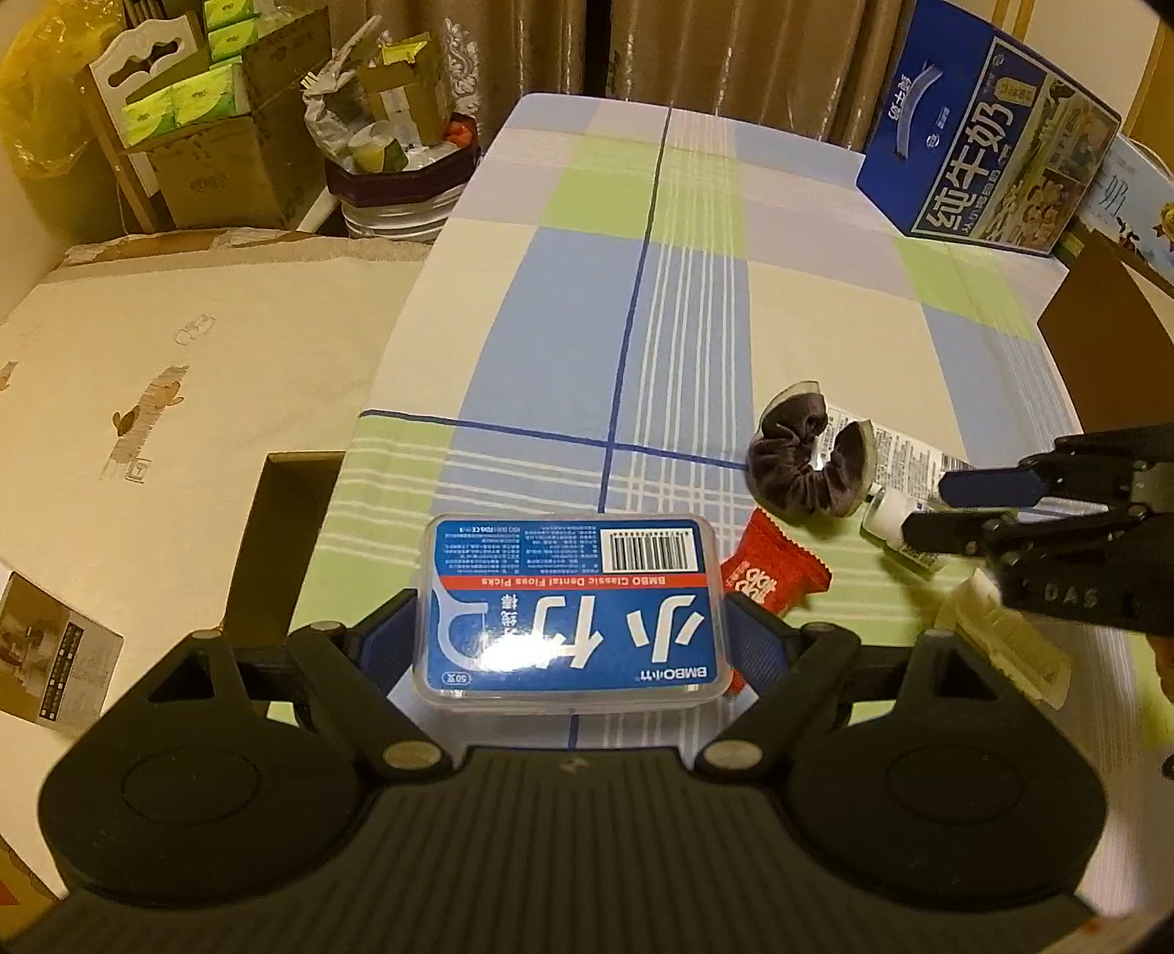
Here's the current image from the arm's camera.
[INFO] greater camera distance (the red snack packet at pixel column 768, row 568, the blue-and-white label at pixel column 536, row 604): red snack packet
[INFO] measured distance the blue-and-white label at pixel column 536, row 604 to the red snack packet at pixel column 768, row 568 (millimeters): 109
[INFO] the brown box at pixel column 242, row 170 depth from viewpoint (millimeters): 707
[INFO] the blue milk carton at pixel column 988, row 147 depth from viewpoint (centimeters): 30.8
